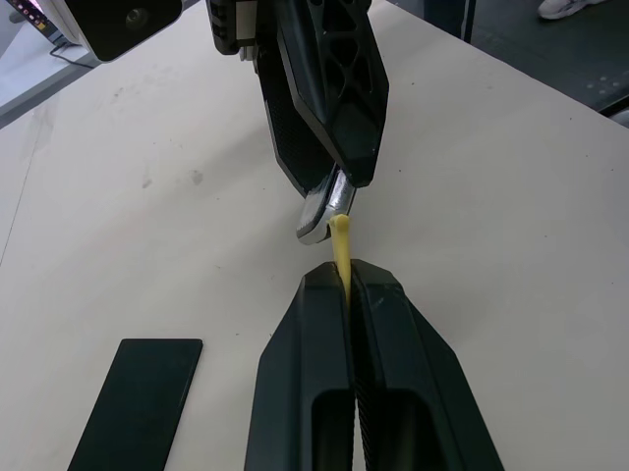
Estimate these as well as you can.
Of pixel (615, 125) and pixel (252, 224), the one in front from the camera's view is pixel (615, 125).
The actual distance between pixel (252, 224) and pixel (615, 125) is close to 19.1 cm.
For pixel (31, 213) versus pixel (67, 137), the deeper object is pixel (67, 137).
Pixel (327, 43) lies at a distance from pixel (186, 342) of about 15.6 cm.
